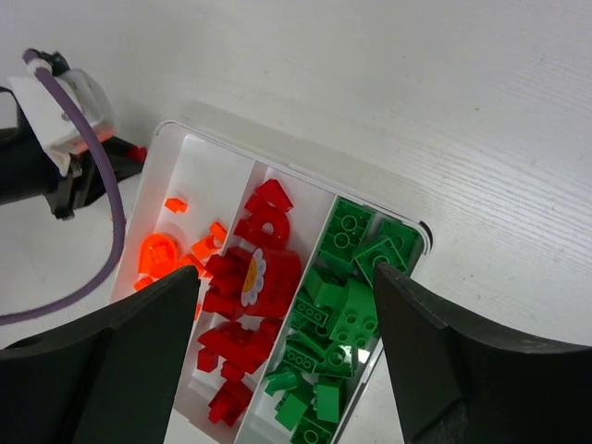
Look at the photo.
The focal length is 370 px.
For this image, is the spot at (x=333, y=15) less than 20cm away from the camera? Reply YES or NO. NO.
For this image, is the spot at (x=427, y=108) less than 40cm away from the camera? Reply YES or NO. YES.
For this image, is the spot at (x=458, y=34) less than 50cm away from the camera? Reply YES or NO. YES.
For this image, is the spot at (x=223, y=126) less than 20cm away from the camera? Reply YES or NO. NO.
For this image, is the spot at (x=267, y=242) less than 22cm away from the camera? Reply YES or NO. NO.
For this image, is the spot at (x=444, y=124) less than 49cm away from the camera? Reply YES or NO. YES.
